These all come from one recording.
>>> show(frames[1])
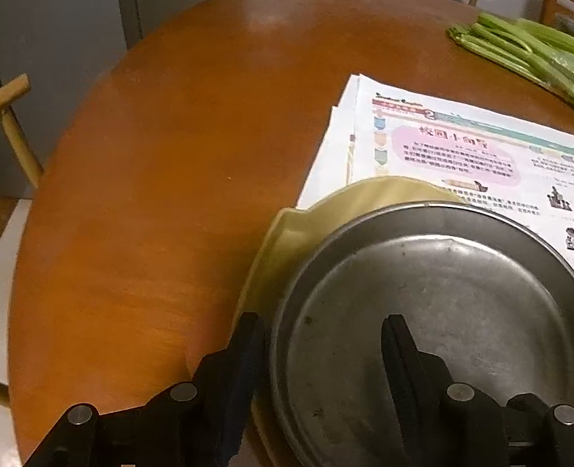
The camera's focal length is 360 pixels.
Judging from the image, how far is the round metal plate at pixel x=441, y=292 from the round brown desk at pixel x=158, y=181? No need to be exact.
Estimated: 180 millimetres.
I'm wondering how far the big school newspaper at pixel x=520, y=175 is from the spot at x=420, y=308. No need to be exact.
I'd say 184 millimetres.
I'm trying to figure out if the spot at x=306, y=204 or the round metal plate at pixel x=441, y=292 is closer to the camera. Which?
Should be the round metal plate at pixel x=441, y=292.
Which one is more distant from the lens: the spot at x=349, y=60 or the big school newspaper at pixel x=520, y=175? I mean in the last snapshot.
I think the spot at x=349, y=60.
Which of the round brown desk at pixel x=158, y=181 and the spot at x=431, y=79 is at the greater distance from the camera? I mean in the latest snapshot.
It would be the spot at x=431, y=79.
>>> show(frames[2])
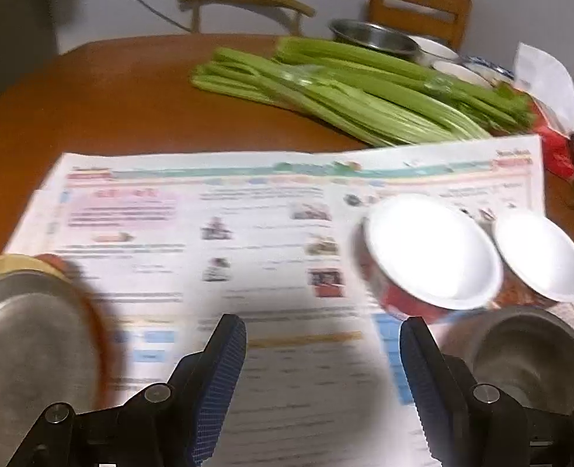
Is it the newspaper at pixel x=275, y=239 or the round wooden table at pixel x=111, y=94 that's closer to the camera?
The closer one is the newspaper.
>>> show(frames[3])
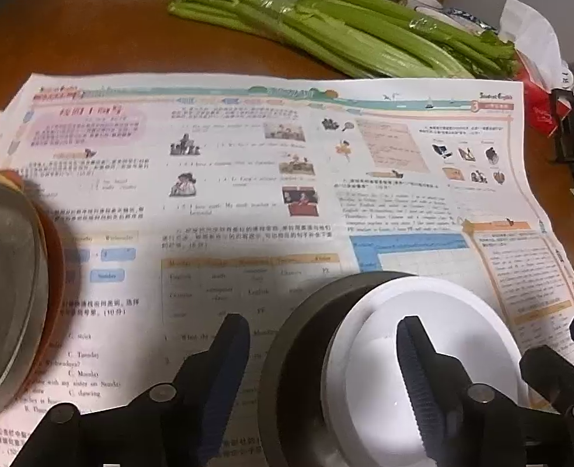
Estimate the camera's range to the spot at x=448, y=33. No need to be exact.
Roughly 381 millimetres from the viewpoint.
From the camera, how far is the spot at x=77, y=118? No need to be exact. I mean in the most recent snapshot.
I'd estimate 260 millimetres.
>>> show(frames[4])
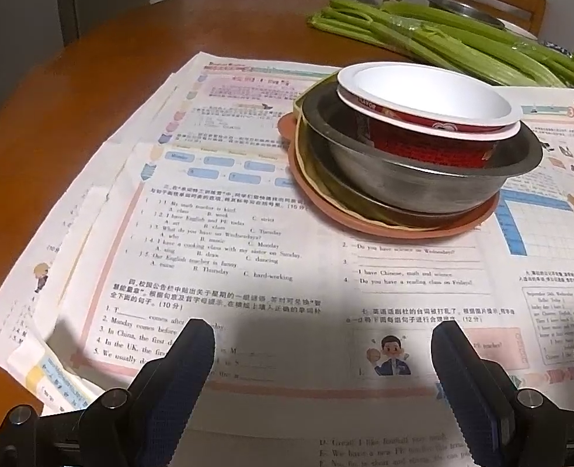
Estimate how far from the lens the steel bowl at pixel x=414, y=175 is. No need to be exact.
Depth: 161 millimetres.
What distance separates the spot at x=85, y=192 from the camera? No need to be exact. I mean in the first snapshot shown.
216 millimetres.
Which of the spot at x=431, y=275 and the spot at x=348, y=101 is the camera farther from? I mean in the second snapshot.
The spot at x=348, y=101.
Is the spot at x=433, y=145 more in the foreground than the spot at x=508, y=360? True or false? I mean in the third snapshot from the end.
false
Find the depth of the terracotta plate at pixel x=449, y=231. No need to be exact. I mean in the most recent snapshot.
206 millimetres.
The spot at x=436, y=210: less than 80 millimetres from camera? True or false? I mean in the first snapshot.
false
